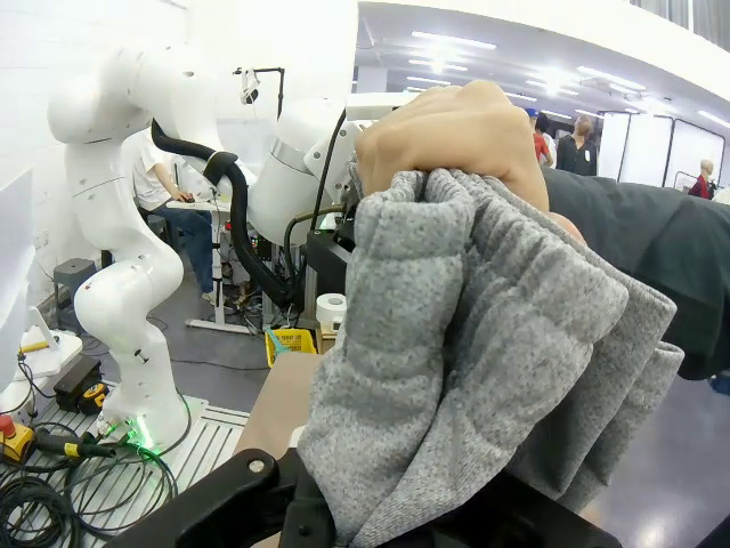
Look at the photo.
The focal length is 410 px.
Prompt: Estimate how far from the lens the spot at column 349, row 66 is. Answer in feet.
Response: 11.8 ft

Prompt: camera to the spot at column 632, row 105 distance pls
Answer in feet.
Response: 16.2 ft

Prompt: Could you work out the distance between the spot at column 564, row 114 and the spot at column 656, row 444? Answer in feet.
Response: 18.2 ft

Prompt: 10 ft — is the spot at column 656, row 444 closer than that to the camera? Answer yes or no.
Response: Yes

